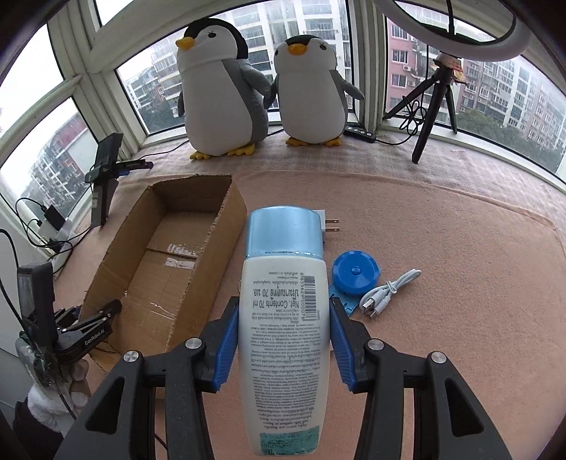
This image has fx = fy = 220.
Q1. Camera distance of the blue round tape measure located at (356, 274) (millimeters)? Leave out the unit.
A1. 211

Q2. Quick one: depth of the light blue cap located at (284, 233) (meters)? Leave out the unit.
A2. 0.11

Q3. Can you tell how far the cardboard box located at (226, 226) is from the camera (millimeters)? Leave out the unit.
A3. 236

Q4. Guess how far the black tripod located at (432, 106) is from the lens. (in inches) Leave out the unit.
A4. 10

